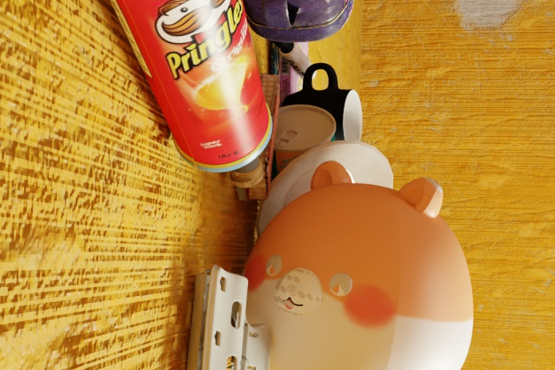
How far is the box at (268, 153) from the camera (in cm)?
86.4
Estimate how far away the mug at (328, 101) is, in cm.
100.2
